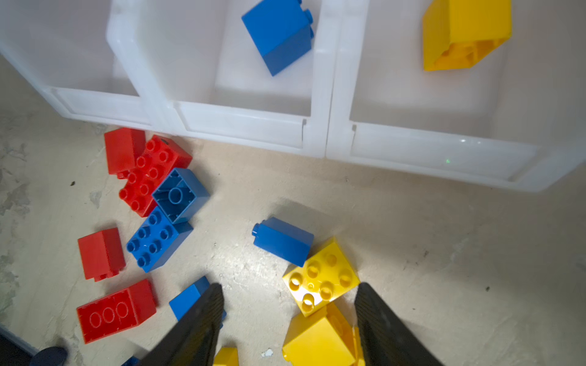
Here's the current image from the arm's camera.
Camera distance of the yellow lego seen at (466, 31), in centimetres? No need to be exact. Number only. 12
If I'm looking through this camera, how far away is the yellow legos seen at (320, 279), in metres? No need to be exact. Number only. 0.15
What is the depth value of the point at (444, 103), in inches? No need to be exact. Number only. 6
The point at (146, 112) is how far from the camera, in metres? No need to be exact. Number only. 0.15
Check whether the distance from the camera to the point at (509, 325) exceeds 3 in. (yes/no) Yes
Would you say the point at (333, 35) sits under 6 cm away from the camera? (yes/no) No
